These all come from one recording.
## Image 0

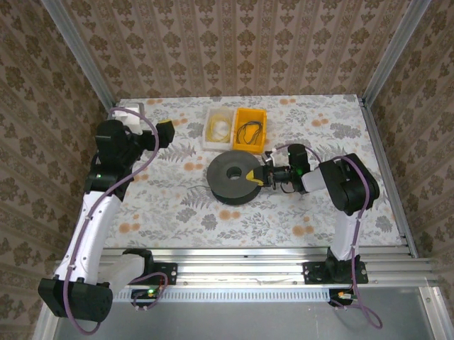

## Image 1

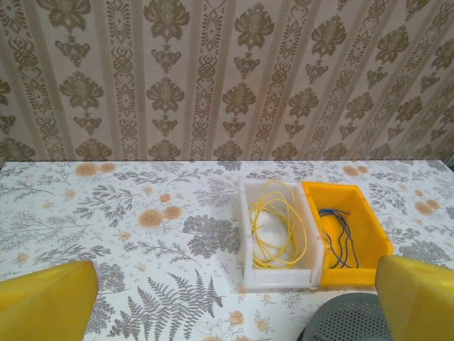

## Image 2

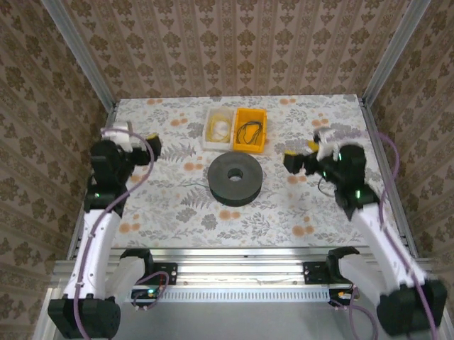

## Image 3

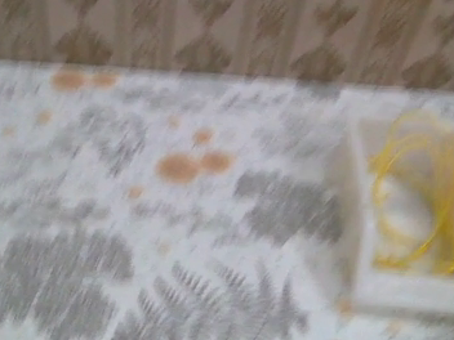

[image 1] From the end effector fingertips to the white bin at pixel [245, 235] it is 33.3 centimetres.
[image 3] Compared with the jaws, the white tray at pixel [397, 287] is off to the right.
